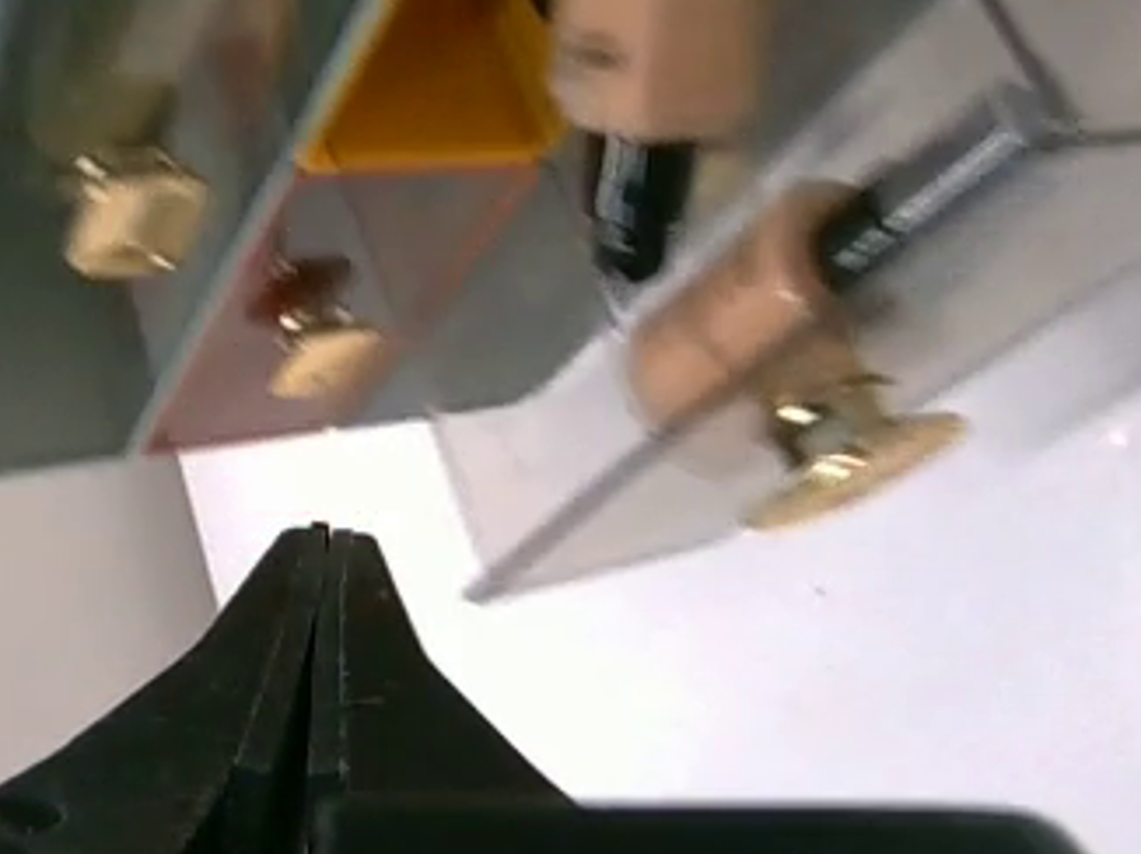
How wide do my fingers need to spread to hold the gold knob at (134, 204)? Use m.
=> My estimate is 0.026 meters.
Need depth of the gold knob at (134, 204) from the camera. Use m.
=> The depth is 0.296 meters.
